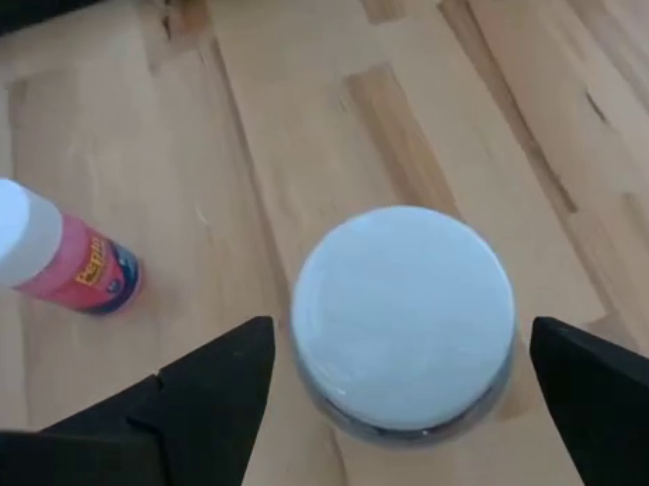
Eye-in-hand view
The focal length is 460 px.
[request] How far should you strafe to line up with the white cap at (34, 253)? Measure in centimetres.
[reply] 13.7 centimetres left, more or less.
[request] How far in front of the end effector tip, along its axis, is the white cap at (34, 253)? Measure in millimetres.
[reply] The white cap at (34, 253): 66 millimetres.
